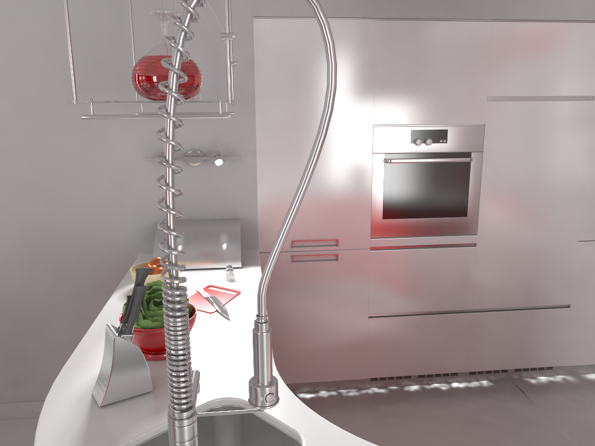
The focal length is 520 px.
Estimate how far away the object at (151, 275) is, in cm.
215.1
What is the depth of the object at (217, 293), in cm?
201.4
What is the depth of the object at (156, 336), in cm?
158.3
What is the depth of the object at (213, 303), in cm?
196.1
